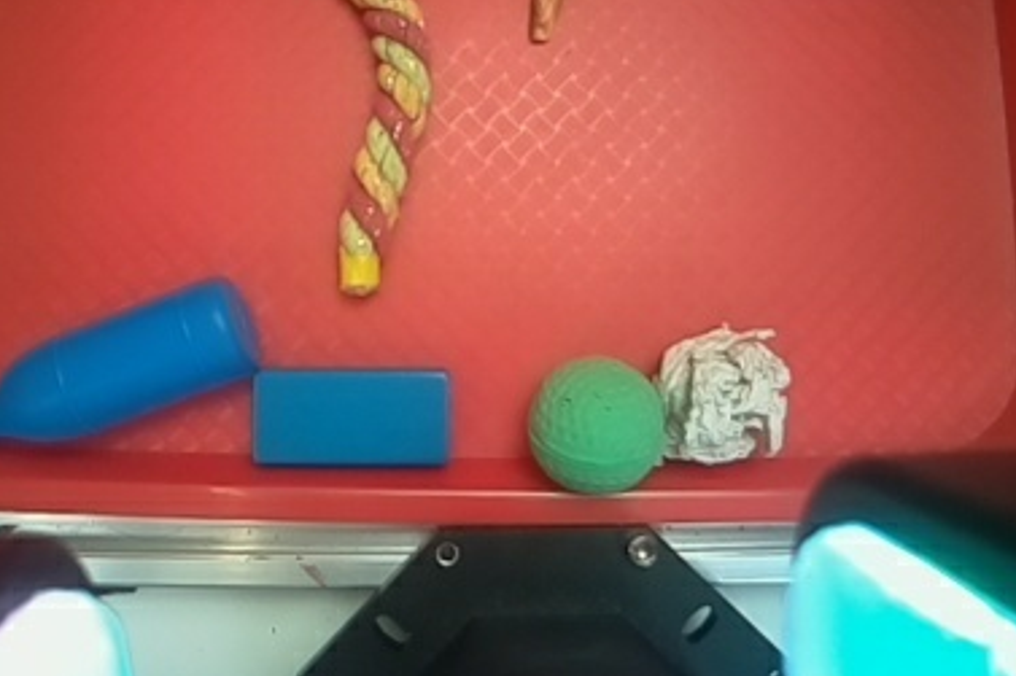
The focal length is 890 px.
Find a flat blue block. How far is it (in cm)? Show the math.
Pixel: (354, 418)
Edge pixels: (254, 418), (451, 418)
Size in the image = 451 − 254 = 197 px
Actual size ≈ 6.2 cm
Distance from the camera = focal length × actual size / size in the image = 890 × 6.2 / 197 = 28.0 cm
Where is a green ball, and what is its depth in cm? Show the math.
Pixel: (599, 424)
Edge pixels: (529, 426), (664, 426)
Size in the image = 664 − 529 = 135 px
Actual size ≈ 4.2 cm
Distance from the camera = focal length × actual size / size in the image = 890 × 4.2 / 135 = 27.7 cm
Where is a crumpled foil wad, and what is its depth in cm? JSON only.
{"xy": [726, 397], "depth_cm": 28.1}
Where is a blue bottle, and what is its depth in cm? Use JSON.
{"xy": [90, 367], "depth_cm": 26.4}
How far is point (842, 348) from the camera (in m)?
0.300
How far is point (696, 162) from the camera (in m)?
0.308
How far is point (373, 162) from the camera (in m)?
0.297
